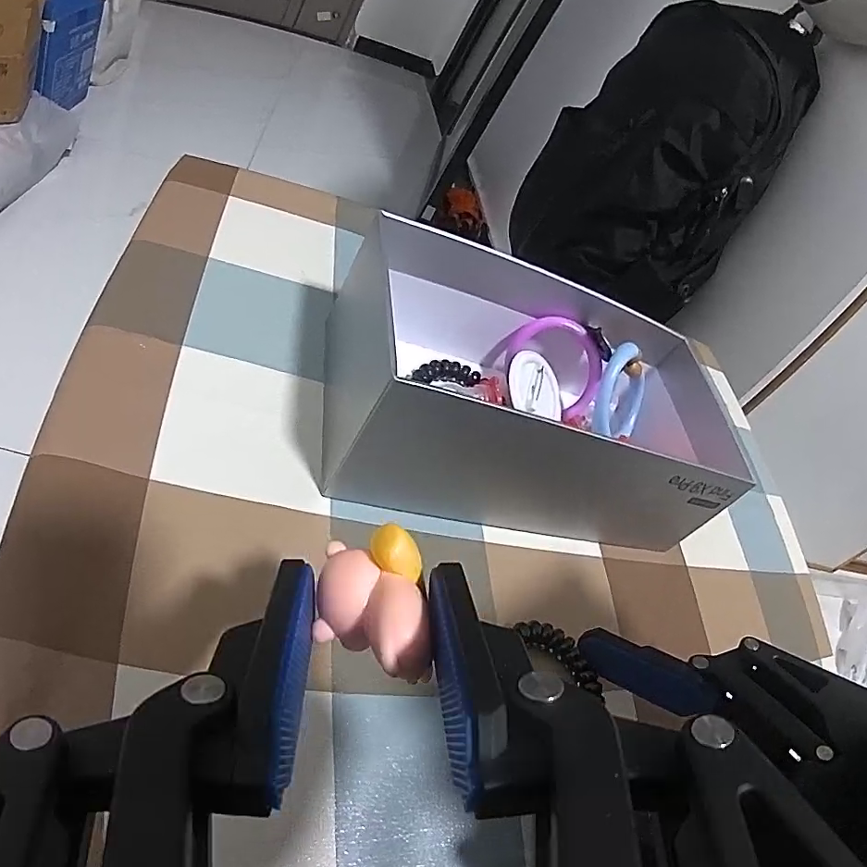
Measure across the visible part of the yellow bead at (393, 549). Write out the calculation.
Actual size ≈ 1.3 cm
Edges: (373, 535), (422, 571)
Apparent size = √((422 - 373)² + (571 - 535)²) = 61 px
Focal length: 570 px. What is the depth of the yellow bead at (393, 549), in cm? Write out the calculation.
Depth = focal length · actual size / apparent size = 570 · 1.3 / 61 = 12.1 cm
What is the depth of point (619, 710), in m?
0.19
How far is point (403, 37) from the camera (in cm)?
198.5
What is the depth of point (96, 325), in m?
0.20
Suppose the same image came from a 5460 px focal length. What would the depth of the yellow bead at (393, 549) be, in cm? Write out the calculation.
Depth = focal length · actual size / apparent size = 5460 · 1.3 / 61 = 116.4 cm
